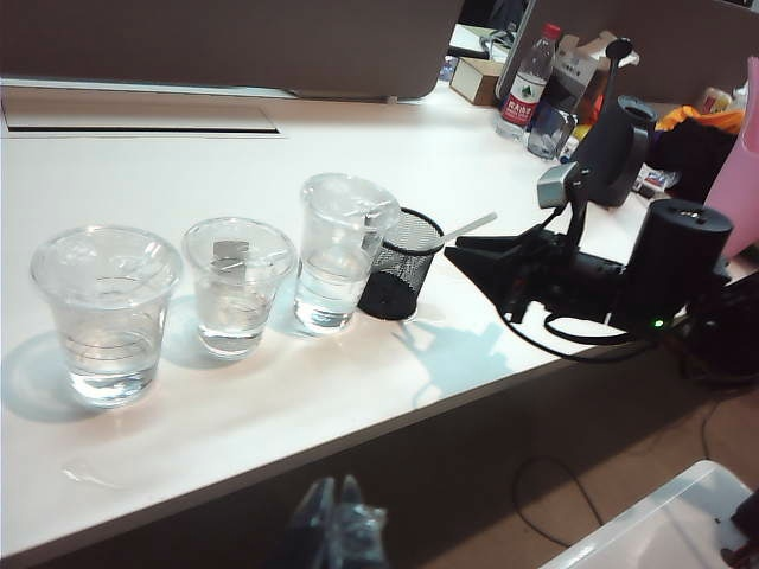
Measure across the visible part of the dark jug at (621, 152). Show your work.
Real size ≈ 12.4 cm
Endpoints: (586, 135), (642, 163)
Size in pixels = √((642 - 586)² + (163 - 135)²) = 63 px
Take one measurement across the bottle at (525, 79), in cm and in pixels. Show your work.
Real size ≈ 6.4 cm
Endpoints: (516, 75), (544, 87)
Size in pixels = √((544 - 516)² + (87 - 75)²) = 30 px
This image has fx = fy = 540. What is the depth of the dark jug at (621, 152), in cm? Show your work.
Depth = focal length · real size / size in pixels = 540 · 12.4 / 63 = 106.3 cm
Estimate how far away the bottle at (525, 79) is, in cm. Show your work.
Depth = focal length · real size / size in pixels = 540 · 6.4 / 30 = 115.2 cm
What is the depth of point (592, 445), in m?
1.611
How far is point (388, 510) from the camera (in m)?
1.267
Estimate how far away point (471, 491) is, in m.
1.367
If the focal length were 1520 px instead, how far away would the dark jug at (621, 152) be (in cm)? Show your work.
Depth = focal length · real size / size in pixels = 1520 · 12.4 / 63 = 299.2 cm
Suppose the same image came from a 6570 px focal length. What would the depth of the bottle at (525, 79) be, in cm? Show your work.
Depth = focal length · real size / size in pixels = 6570 · 6.4 / 30 = 1401.6 cm
